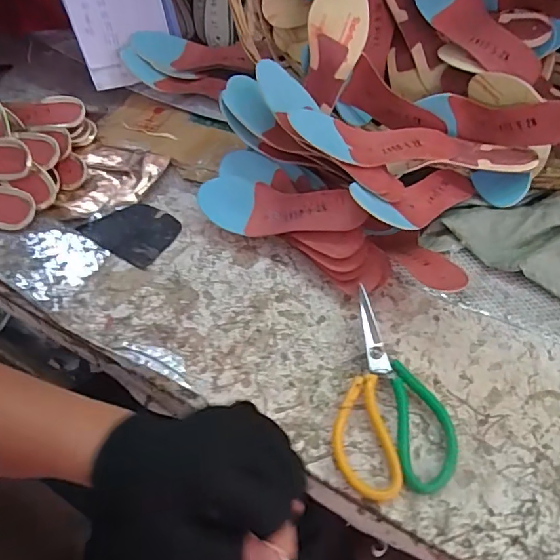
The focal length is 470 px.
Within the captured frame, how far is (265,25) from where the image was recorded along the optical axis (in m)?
0.62

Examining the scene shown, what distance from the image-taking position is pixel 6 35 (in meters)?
0.96

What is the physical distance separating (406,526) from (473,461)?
0.08 metres

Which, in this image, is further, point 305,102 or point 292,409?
point 305,102

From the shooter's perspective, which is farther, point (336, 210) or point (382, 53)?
point (382, 53)

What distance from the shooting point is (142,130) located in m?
0.71

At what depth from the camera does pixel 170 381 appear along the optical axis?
0.47 meters

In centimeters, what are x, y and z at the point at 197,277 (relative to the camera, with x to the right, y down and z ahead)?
(-9.0, -0.4, 54.3)

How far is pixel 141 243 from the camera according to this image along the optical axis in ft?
1.90

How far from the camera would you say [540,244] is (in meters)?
0.51

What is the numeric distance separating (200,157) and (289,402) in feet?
1.21

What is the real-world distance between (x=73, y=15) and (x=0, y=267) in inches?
15.28

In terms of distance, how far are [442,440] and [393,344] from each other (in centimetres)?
10.0

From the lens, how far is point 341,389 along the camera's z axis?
44.8 cm

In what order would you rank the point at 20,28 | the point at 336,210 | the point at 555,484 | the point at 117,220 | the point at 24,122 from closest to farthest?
the point at 555,484 → the point at 336,210 → the point at 117,220 → the point at 24,122 → the point at 20,28

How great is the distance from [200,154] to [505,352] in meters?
0.46

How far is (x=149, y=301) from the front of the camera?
53.0cm

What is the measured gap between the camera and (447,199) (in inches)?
21.13

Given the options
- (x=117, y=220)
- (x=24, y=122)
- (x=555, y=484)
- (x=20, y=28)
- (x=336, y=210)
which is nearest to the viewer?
(x=555, y=484)

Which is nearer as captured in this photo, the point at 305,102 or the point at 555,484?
the point at 555,484

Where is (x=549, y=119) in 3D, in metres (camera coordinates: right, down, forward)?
(0.292, -0.174, 0.477)

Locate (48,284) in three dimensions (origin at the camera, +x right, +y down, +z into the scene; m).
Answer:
(-0.256, 0.002, 0.558)

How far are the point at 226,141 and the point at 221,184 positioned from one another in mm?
139
